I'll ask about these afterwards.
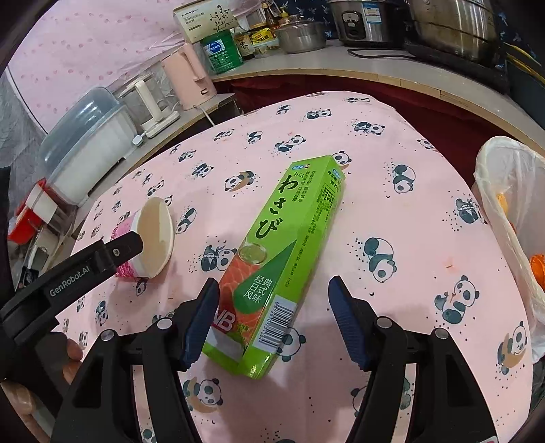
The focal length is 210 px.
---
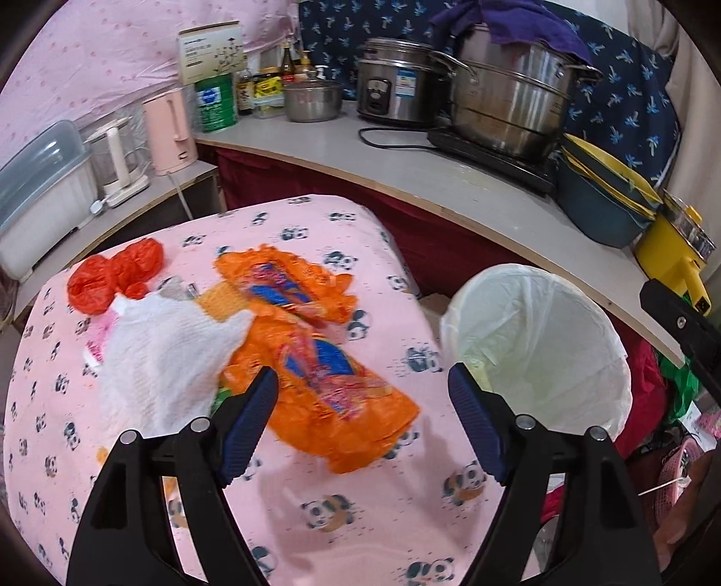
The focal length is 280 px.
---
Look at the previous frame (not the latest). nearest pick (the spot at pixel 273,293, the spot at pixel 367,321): the spot at pixel 367,321
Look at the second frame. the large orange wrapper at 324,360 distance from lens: 20.7 cm
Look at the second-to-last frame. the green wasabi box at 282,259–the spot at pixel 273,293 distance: 2.1 cm
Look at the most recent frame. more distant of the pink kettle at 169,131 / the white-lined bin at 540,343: the pink kettle
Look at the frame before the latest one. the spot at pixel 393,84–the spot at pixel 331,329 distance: 37.1 cm
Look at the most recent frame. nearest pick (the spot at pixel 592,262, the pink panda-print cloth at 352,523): the pink panda-print cloth at 352,523
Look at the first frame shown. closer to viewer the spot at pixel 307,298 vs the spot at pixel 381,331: the spot at pixel 381,331
